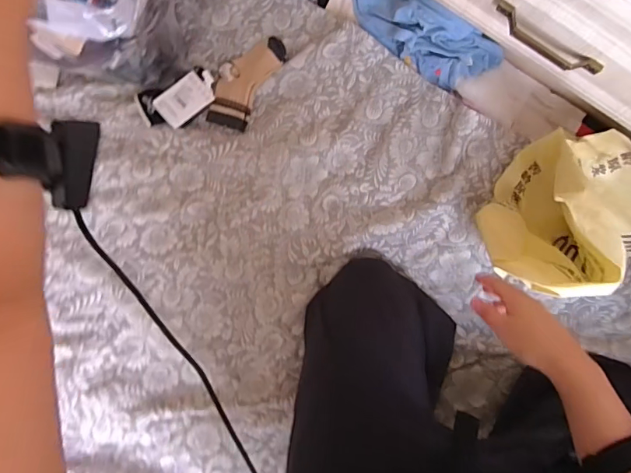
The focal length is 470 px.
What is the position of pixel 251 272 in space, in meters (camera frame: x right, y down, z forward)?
(-0.100, 0.056, 0.789)

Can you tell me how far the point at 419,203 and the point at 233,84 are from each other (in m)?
0.362

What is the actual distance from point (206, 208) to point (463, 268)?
0.435m

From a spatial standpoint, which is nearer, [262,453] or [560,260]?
[560,260]

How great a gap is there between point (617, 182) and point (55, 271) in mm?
908

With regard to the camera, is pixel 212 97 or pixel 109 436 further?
pixel 109 436

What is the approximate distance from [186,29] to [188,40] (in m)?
0.018

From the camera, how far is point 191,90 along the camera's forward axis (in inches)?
29.85

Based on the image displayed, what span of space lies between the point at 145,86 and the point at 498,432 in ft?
2.590

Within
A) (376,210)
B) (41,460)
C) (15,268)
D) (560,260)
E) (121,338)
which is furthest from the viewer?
(121,338)

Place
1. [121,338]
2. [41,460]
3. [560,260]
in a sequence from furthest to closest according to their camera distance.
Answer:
[121,338], [560,260], [41,460]

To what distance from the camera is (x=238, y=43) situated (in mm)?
767

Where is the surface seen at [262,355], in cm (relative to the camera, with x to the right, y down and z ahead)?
(-8.2, 19.2, 80.7)

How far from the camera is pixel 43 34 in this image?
659 mm

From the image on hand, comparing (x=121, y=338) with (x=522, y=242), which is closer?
(x=522, y=242)

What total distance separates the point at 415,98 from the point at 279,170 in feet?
0.836

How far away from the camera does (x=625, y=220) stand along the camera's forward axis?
0.685 meters

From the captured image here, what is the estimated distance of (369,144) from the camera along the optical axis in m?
0.753

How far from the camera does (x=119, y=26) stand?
64.7 centimetres

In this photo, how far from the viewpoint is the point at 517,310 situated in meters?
0.500

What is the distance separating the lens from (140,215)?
799 millimetres

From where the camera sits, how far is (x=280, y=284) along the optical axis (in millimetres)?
793

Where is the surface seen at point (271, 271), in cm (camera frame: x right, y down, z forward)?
(-6.8, 5.4, 78.5)
